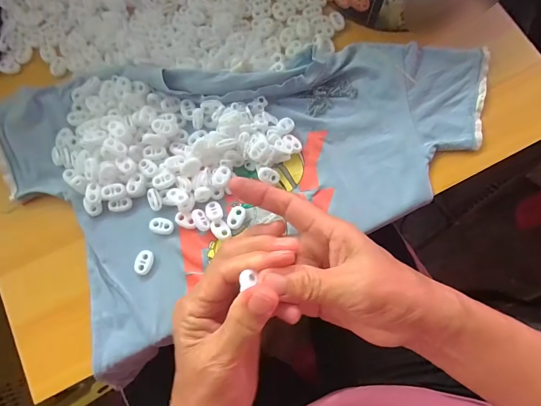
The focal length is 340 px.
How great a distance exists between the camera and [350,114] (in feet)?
1.16

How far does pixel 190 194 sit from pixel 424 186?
227 mm

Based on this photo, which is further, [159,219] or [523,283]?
[523,283]

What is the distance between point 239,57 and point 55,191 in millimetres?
225

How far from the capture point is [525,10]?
2.375ft

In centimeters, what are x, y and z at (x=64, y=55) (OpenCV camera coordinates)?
(-22.4, -16.1, 36.9)

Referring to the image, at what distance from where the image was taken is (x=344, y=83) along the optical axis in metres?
0.36

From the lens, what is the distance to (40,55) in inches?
14.69

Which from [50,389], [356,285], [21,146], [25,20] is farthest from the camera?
[25,20]

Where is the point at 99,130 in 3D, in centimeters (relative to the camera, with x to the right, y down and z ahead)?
(-16.8, -7.1, 33.2)

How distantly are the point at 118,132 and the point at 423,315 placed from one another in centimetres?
29.9

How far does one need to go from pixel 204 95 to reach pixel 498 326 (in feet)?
1.02

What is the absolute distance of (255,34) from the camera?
1.197 ft

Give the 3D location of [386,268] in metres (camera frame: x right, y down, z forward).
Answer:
(0.074, 0.042, 0.218)

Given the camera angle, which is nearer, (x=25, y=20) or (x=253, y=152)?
(x=253, y=152)

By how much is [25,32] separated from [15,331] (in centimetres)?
31.6

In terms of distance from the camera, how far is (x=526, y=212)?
2.724 feet

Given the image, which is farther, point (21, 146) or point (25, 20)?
point (25, 20)

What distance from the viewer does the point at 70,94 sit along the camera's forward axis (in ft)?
1.17

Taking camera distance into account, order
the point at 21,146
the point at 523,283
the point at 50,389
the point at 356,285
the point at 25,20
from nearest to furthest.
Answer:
the point at 356,285 → the point at 50,389 → the point at 21,146 → the point at 25,20 → the point at 523,283

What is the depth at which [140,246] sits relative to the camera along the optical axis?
32.3 cm

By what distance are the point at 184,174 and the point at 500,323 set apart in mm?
283

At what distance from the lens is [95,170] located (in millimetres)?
324
